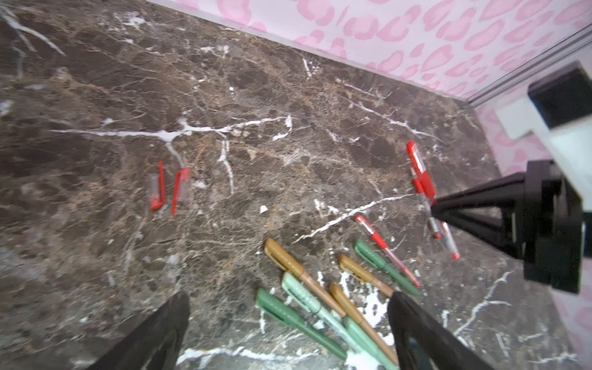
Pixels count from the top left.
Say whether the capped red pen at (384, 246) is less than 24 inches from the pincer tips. Yep
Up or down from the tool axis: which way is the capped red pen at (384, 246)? Down
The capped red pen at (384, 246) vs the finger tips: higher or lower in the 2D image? Higher
